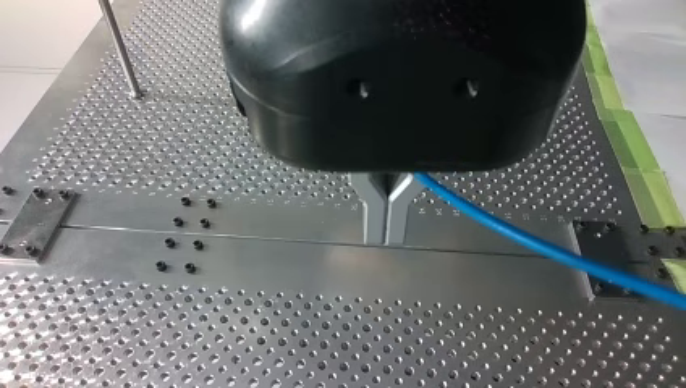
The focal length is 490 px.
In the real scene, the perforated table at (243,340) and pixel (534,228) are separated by 34.2 cm, point to point.
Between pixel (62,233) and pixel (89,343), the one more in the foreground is pixel (89,343).
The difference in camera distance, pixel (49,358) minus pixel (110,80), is -27.1 cm.
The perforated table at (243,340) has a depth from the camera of 47.3 cm.
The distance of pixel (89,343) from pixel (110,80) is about 42.5 cm.
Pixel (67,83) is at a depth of 72.0 cm.
